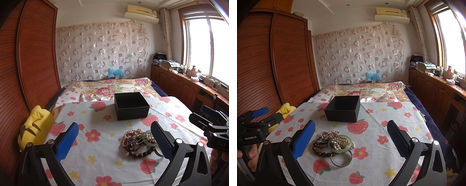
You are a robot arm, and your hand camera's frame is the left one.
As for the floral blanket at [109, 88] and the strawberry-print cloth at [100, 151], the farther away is the floral blanket.
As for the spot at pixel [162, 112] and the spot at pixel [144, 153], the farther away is the spot at pixel [162, 112].
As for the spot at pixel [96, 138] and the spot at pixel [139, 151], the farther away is the spot at pixel [96, 138].
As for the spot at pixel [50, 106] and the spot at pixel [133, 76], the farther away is the spot at pixel [133, 76].
